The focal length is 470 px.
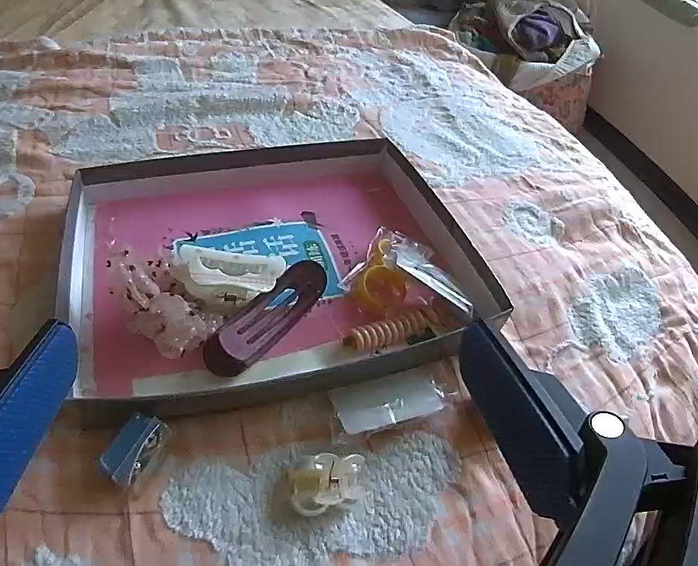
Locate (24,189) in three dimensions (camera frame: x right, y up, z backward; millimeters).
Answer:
(-304, 78, -361)

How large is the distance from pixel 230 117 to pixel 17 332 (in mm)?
343

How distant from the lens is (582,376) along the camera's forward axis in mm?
349

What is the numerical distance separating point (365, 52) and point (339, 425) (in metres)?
0.620

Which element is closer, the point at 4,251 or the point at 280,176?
the point at 4,251

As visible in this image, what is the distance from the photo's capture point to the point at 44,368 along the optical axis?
0.086 m

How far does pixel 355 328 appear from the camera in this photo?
0.316m

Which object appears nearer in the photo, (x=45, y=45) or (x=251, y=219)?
(x=251, y=219)

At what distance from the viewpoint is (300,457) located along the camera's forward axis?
0.906 ft

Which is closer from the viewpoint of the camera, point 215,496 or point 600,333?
point 215,496

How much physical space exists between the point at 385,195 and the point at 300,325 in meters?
0.176

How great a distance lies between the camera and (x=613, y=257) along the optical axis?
44.9 centimetres

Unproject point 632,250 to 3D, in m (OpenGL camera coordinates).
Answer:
(0.324, 0.021, -0.465)

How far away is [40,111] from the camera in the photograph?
440 mm

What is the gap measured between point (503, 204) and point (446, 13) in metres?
1.473

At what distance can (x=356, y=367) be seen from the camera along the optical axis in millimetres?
282

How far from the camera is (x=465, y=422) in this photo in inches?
12.27

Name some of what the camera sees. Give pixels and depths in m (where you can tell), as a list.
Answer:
- coiled tan hair tie (389,333)
- dark maroon hair clip (267,321): 0.312 m
- small blue box (133,451): 0.222 m
- flat clear packet (389,402)
